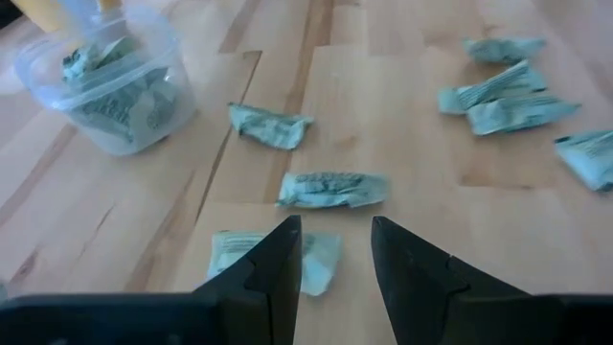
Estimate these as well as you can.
Question: Going by the image alone, is the green-and-white packet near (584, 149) on the right or the left of the pale green-and-white wrapper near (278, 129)?
Answer: right

Question: If we drive the gripper forward 2 cm, do the fingertips stop short of the point where they'd be even with the green-and-white packet? True or false?
Answer: True

Question: In the camera frame, which vertical direction should the end effector take to move away from the green-and-white packet: up or down?
Answer: down

